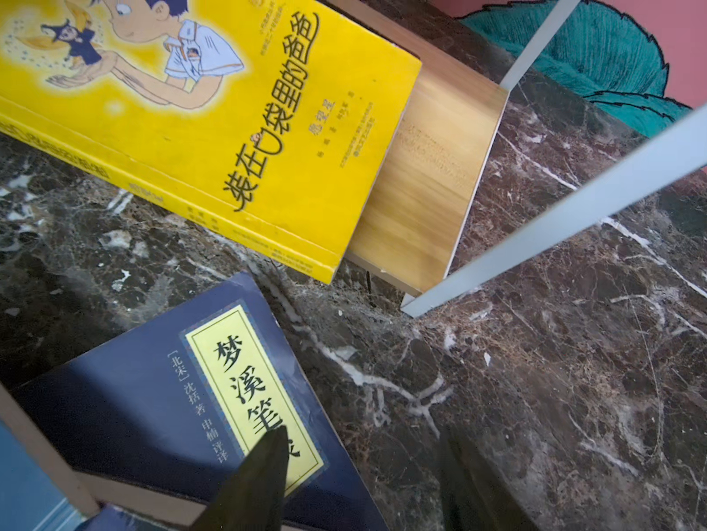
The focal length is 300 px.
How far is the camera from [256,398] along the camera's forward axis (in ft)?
0.509

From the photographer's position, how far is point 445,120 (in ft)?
0.748

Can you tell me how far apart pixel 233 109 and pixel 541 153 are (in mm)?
287

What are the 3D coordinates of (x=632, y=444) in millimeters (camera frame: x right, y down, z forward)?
(204, 122, 209)

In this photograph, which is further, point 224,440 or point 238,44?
point 238,44

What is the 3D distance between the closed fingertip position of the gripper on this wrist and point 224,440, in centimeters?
8.9

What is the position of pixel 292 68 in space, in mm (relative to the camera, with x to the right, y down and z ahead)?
(-34, -104, 173)

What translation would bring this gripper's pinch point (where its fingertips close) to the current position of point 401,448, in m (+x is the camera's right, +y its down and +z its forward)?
(0.028, 0.051, 0.085)

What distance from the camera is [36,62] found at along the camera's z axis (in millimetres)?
147

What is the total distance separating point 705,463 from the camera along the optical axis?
0.215m

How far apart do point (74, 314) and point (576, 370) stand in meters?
0.334

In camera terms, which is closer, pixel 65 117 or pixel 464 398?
pixel 65 117

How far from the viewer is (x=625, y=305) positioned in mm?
252

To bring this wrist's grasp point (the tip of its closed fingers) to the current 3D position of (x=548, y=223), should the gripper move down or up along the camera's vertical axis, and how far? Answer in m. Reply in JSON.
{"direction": "up", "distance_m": 0.066}

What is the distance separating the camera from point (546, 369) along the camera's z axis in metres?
0.216

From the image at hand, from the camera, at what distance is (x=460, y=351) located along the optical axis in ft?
0.679

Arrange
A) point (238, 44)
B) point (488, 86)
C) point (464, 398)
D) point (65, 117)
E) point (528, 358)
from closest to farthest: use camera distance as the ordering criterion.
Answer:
point (65, 117), point (238, 44), point (464, 398), point (528, 358), point (488, 86)

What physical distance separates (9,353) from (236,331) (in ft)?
0.382

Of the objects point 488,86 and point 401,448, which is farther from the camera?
point 488,86

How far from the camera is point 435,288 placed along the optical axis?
0.520 ft

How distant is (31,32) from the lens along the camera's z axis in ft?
0.494

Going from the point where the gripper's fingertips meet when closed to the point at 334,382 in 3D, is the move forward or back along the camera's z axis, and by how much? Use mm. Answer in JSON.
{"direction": "forward", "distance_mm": 91}

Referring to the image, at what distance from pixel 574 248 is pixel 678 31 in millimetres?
229

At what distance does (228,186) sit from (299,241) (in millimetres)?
42

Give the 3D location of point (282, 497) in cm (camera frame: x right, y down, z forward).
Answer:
(-2.1, 6.4, 8.6)

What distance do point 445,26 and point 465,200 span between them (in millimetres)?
241

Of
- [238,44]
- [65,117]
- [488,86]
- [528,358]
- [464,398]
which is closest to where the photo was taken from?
[65,117]
